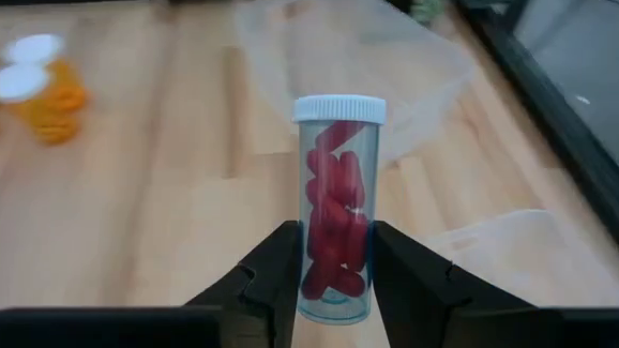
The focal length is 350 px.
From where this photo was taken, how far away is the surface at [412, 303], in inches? 2.9 inches
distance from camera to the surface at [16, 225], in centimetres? 28.6 centimetres
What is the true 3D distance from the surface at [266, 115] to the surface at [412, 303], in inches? 12.3 inches
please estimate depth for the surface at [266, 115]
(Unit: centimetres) 36.6 centimetres
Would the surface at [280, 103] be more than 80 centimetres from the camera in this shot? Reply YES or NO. NO
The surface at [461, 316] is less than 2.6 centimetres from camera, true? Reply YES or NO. NO
